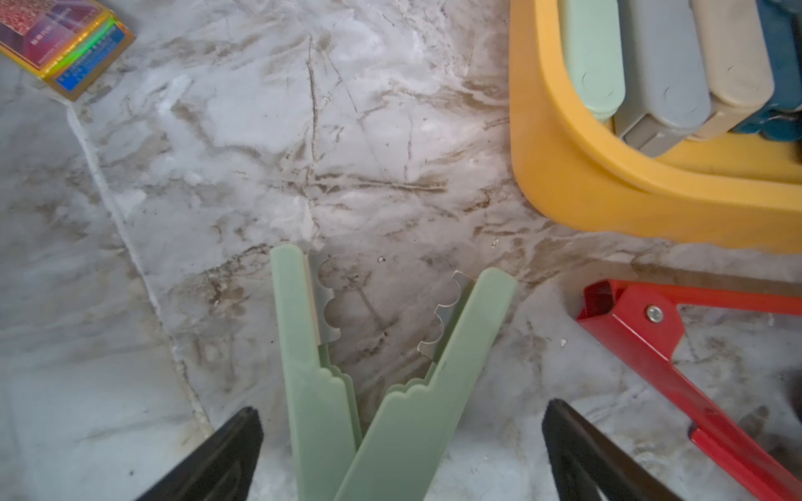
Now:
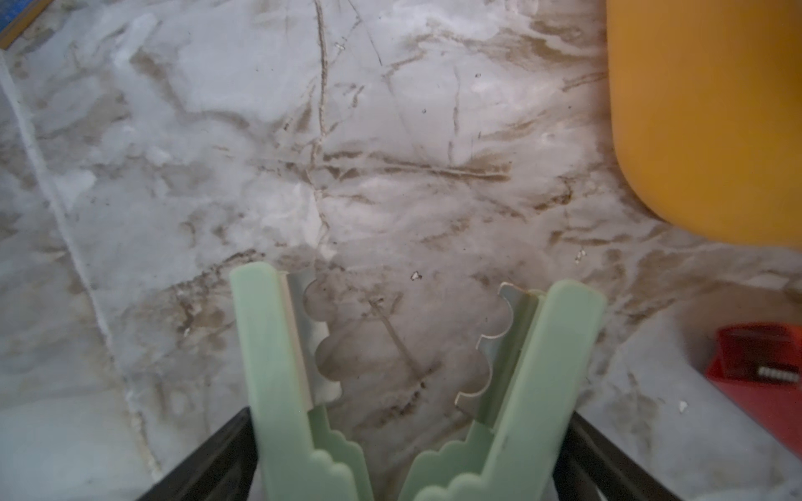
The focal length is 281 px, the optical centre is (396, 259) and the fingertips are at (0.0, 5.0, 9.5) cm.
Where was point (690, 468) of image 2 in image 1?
[568, 383]
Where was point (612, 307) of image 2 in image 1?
[516, 277]
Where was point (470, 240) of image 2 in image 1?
[419, 234]
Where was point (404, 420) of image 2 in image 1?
[373, 358]
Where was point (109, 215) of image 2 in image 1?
[157, 221]
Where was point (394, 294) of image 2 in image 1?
[366, 272]
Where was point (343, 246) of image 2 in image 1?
[329, 239]
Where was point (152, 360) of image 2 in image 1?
[191, 324]
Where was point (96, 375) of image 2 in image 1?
[149, 336]
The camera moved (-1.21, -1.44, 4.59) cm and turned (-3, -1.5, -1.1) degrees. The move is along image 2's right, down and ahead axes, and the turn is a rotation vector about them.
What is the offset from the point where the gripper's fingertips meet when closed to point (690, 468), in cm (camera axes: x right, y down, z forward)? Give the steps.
In image 1: (568, 383)
Lens distortion: small
Without the rotation = (568, 383) rotated by (3, 1.5, 1.1) degrees = (572, 371)
Shift in x = 572 − 690 = -118 px
Pixels from centre = 572 − 396 = 176 px
Depth = (focal length × move right − pixels from centre × move ahead) ÷ shift = (281 × (-1.21) − 176 × 4.59) ÷ (-118) = (-340.01 − 807.84) ÷ (-118) = -1147.85 ÷ (-118) = 9.7 cm
Right of the camera ≈ 10.2 cm
Down from the camera ≈ 6.8 cm
From the fingertips = (right, down, depth) − fingertips = (10.2, 6.8, 9.7) − (0.0, 5.0, 9.5) = (10.2, 1.8, 0.2) cm
Between the fingers? no
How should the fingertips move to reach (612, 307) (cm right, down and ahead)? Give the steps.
In image 1: (516, 277)
Lens distortion: small
Without the rotation = (516, 277) rotated by (3, 1.5, 1.1) degrees = (524, 265)
Shift in x = 524 − 612 = -88 px
Pixels from centre = 524 − 396 = 128 px
Depth = (focal length × move right − pixels from centre × move ahead) ÷ shift = (281 × (-1.21) − 128 × 4.59) ÷ (-88) = (-340.01 − 587.52) ÷ (-88) = -927.53 ÷ (-88) = 10.5 cm
Right of the camera = (x − centre x) × depth ÷ focal length = (612 − 396) × 10.5 ÷ 281 = 8.1 cm
Down from the camera = (y − centre y) × depth ÷ focal length = (307 − 259) × 10.5 ÷ 281 = 1.8 cm
From the fingertips = (right, down, depth) − fingertips = (8.1, 1.8, 10.5) − (0.0, 5.0, 9.5) = (8.1, -3.2, 1.0) cm
Between the fingers? no
